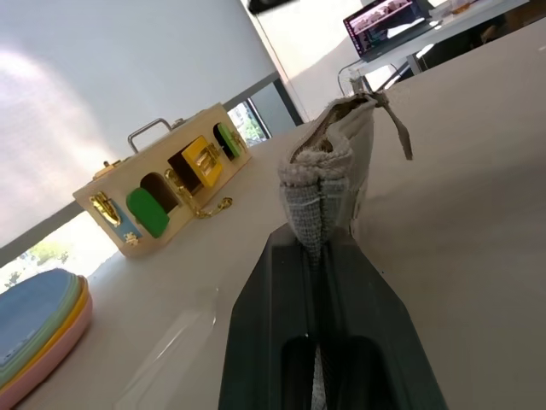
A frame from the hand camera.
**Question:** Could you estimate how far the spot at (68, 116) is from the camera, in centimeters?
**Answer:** 80.6 cm

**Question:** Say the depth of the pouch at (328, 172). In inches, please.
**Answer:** 2.9 in

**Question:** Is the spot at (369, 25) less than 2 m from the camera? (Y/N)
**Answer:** Y

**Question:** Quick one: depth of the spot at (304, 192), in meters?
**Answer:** 0.073 m

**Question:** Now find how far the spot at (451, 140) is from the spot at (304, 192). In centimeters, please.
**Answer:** 28.3 cm

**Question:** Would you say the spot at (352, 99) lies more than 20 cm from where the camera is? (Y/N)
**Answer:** N

